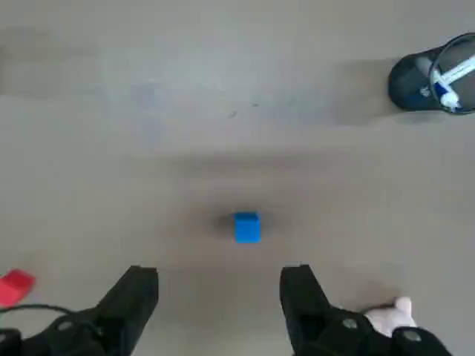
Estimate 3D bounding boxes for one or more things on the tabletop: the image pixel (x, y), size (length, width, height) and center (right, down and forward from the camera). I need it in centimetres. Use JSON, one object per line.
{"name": "blue cube", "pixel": [246, 225], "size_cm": [3.6, 3.5, 3.9], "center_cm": [1.3, 7.3, 43.7]}

